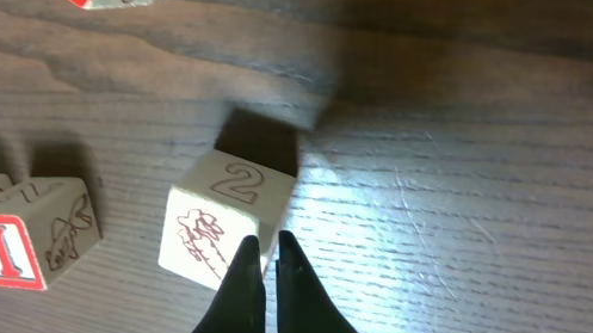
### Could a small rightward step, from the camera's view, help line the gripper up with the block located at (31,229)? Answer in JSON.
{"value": "no"}

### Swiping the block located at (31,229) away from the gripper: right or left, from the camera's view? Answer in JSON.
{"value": "left"}

